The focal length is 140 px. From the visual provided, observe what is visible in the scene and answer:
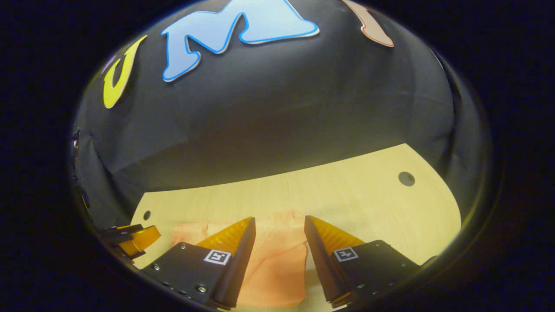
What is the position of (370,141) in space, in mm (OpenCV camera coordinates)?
(314, -68, 394)

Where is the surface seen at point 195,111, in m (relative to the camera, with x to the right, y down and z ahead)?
(-0.204, -0.134, 0.279)

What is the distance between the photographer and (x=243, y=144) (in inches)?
14.07

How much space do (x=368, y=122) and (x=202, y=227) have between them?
0.60 m

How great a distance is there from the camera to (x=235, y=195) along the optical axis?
0.40m

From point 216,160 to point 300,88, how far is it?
318mm

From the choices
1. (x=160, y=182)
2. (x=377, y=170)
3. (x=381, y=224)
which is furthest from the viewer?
(x=160, y=182)

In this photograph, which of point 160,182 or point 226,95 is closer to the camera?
point 226,95

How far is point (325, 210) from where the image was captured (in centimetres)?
30.1

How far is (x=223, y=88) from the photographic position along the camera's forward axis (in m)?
0.26

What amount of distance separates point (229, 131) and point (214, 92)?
11.7 centimetres

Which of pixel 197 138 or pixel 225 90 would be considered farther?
pixel 197 138

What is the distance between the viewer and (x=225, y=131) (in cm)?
32.7

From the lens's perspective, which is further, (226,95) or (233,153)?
(233,153)

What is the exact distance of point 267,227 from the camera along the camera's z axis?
29.2 centimetres

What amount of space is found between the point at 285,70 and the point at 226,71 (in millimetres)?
130

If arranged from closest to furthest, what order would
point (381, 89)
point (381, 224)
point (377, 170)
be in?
point (381, 224) → point (381, 89) → point (377, 170)

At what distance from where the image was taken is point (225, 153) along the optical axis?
0.37 metres

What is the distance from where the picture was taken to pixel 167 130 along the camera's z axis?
293mm

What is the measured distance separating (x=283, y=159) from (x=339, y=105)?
0.760ft

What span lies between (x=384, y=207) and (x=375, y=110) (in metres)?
0.31

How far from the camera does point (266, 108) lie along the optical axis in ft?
0.99

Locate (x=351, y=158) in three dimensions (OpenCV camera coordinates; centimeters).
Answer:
(25.1, -0.3, 43.0)
